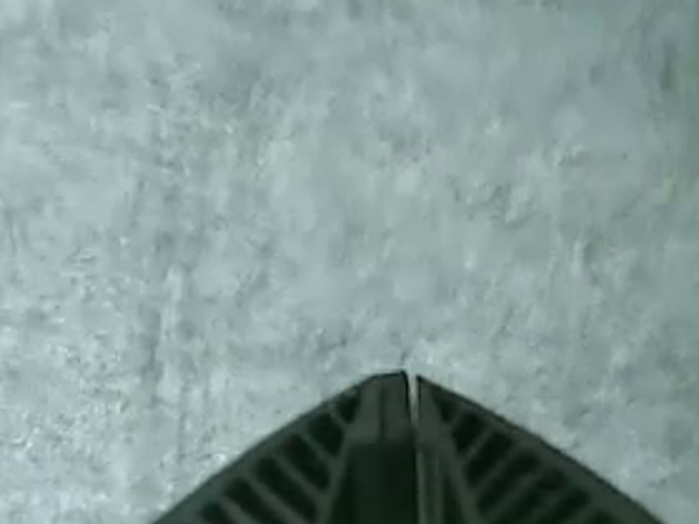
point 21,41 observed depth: 0.271 m
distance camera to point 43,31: 0.270 m
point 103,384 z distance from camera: 0.279 m
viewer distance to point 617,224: 0.260 m
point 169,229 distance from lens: 0.272 m
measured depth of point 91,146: 0.272 m
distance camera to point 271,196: 0.269 m
